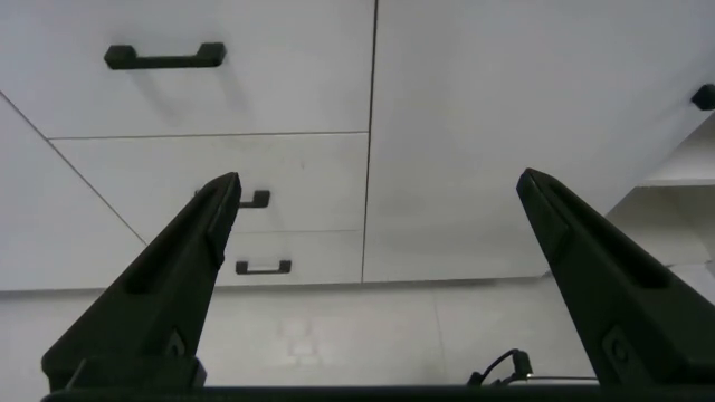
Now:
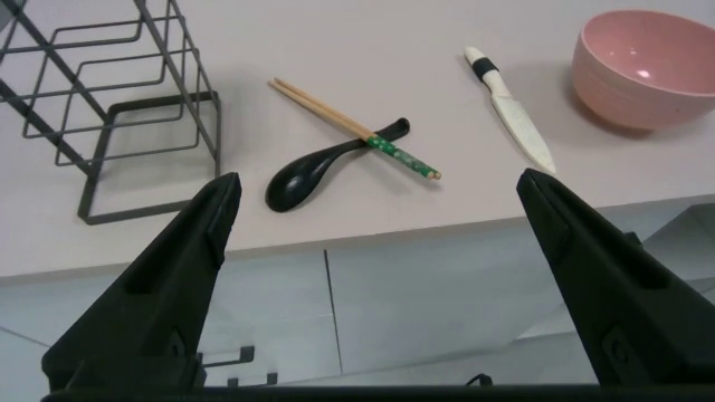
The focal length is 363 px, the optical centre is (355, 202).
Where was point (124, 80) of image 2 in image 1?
out of view
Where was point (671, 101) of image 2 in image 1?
out of view
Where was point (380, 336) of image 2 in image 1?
[416, 202]
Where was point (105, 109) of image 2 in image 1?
out of view
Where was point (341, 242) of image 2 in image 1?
out of view
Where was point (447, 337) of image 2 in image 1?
[489, 228]
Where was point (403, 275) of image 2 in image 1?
[468, 35]
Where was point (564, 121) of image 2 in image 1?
out of view
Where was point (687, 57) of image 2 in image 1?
out of view
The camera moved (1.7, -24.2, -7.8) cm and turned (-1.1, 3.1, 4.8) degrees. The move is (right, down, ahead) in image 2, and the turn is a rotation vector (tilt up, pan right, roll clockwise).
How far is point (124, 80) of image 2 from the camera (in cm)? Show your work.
Match in image 1: out of view, so can't triangulate
Depth ≈ 41.9 cm
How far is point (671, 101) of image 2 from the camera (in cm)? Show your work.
Match in image 1: out of view, so can't triangulate
Depth ≈ 30.4 cm
